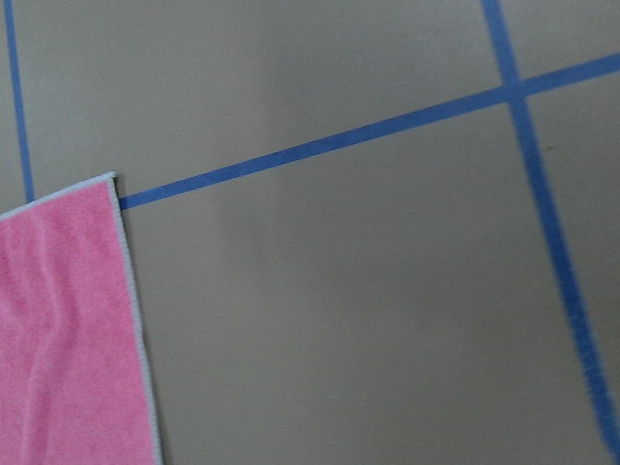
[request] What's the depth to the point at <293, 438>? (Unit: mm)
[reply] 305 mm.
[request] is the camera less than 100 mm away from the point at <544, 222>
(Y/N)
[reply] N.
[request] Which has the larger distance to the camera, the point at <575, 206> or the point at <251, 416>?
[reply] The point at <251, 416>.
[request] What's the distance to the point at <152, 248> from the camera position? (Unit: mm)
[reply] 355 mm.
